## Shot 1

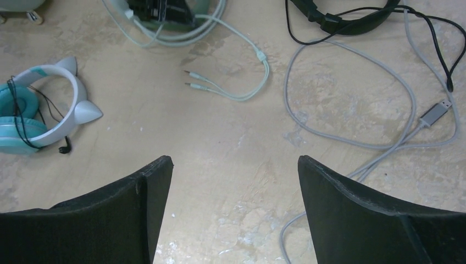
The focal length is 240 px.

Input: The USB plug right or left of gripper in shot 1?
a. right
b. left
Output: a
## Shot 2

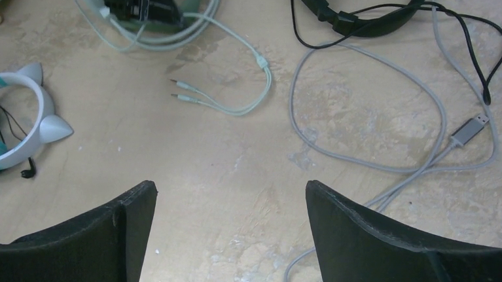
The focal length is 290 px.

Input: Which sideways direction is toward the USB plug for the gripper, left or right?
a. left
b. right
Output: b
